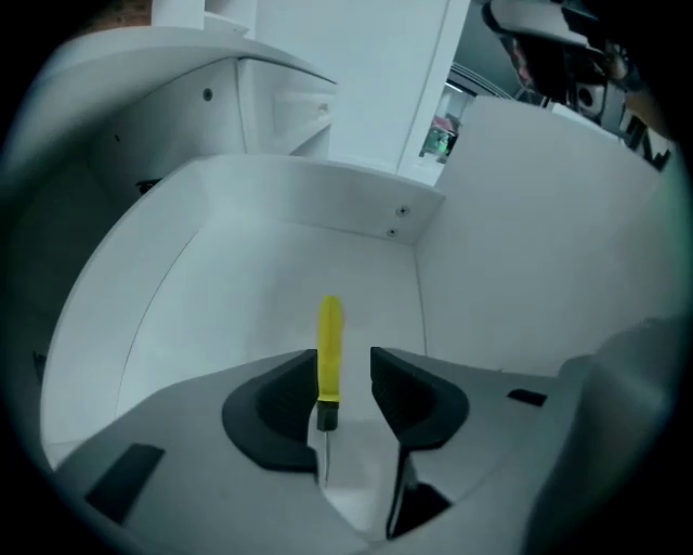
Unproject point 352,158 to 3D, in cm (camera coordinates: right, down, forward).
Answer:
(3.8, -68.3, 84.8)

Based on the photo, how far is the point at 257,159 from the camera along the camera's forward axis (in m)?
0.133

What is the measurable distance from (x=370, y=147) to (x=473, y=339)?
1033mm

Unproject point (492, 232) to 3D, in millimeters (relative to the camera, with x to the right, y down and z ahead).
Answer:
(102, -29, 90)

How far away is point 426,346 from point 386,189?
161 mm

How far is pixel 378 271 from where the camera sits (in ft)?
0.578

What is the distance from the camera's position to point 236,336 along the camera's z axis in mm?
125

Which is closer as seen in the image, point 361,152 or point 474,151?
point 474,151

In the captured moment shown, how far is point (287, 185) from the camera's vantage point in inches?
6.05

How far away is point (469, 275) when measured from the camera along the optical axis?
0.109m

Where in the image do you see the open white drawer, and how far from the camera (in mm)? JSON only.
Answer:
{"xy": [315, 199], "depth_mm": 164}

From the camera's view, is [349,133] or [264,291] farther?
[349,133]

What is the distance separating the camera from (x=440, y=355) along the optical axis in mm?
126

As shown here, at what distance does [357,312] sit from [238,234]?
0.163m

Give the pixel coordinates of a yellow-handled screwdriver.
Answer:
(328, 345)

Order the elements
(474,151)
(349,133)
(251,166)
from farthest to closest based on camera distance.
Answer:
(349,133)
(251,166)
(474,151)

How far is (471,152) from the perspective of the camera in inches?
4.09

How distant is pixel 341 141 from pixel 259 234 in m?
0.925

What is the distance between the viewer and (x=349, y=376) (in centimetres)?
12.6
